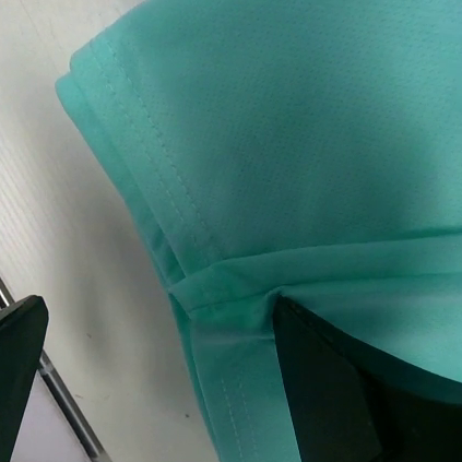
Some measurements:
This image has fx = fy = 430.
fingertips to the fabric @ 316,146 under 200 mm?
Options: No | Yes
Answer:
Yes
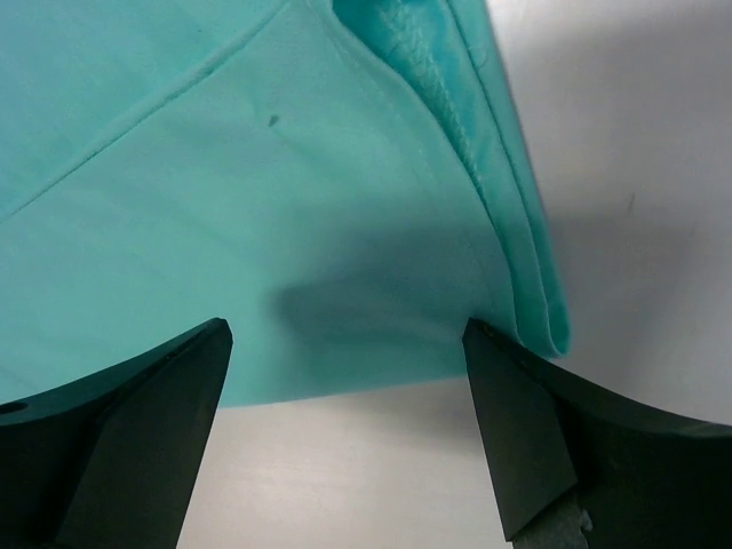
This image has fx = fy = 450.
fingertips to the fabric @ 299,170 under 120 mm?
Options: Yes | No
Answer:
Yes
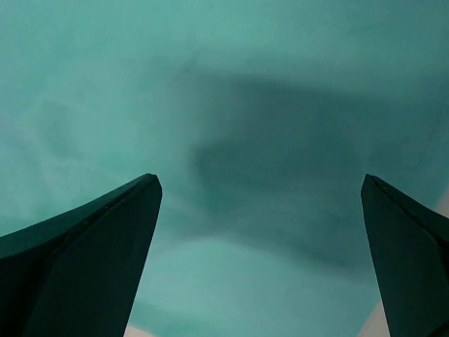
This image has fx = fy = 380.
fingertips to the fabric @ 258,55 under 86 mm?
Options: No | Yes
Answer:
Yes
